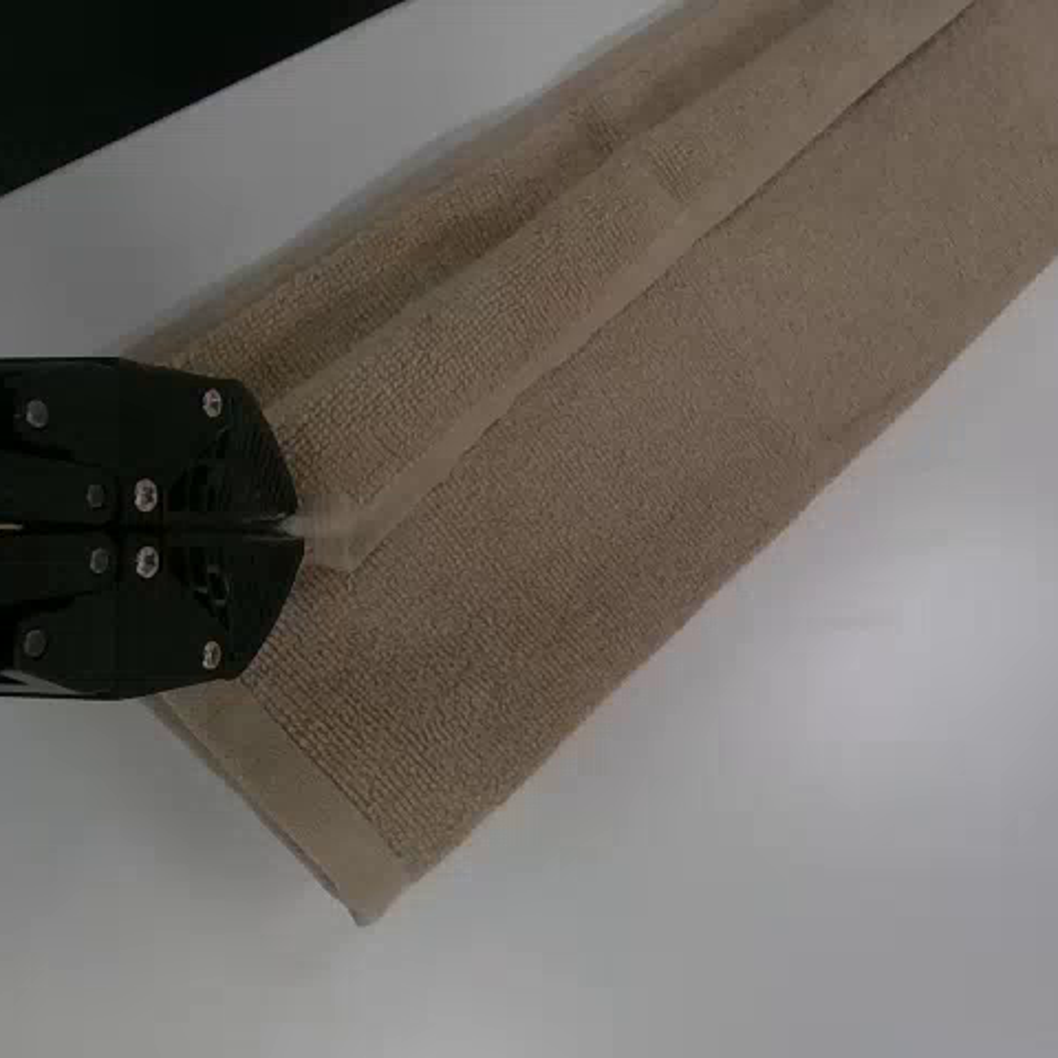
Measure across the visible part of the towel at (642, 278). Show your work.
Real size ≈ 16.7 cm
Endpoints: (487, 119), (833, 474)
Size in pixels = √((833 − 487)² + (474 − 119)²) = 496 px
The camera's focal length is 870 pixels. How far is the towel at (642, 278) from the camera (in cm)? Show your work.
Depth = focal length × real size / size in pixels = 870 × 16.7 / 496 = 29.3 cm
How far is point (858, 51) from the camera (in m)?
0.32
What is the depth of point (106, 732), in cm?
21.2
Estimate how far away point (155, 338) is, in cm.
21.7
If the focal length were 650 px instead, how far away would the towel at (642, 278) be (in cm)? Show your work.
Depth = focal length × real size / size in pixels = 650 × 16.7 / 496 = 21.9 cm
